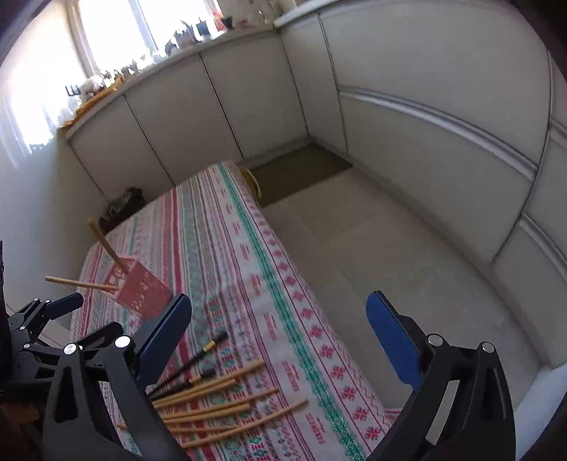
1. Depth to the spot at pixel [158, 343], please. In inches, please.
approx. 2.8 inches
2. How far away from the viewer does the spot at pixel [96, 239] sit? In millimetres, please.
approx. 733 millimetres
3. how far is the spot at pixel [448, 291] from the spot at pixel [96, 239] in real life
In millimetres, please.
approx. 1352 millimetres
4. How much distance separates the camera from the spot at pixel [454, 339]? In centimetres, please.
approx. 38.1 centimetres
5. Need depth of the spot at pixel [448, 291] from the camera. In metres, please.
approx. 0.470 metres
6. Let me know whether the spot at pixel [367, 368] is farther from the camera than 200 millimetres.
yes
